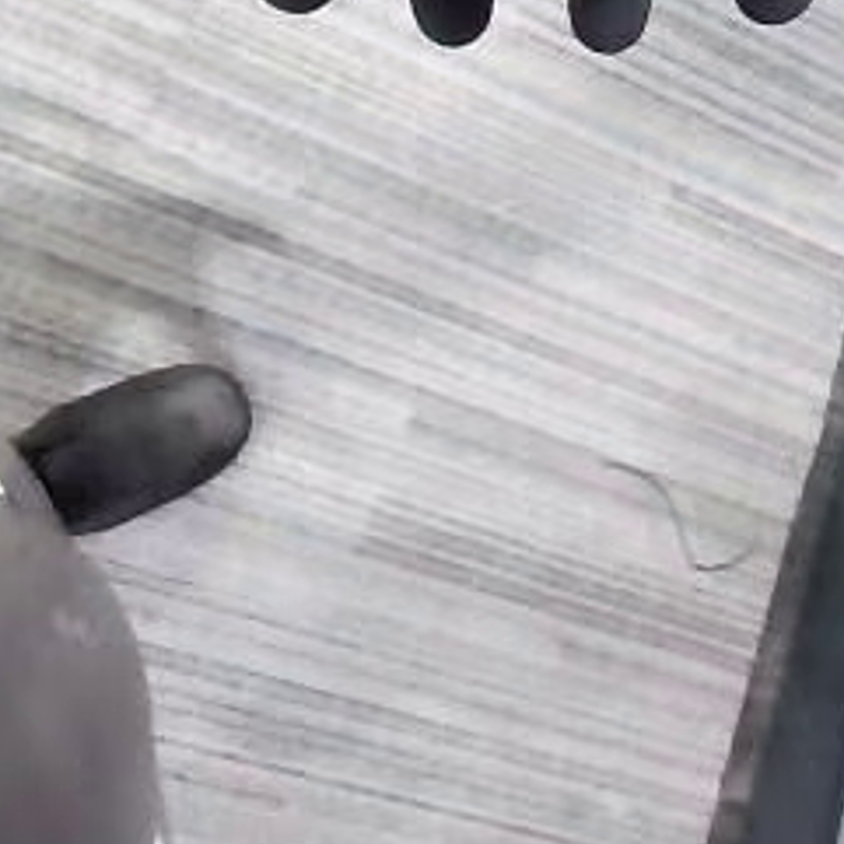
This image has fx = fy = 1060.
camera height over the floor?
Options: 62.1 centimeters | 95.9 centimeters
62.1 centimeters
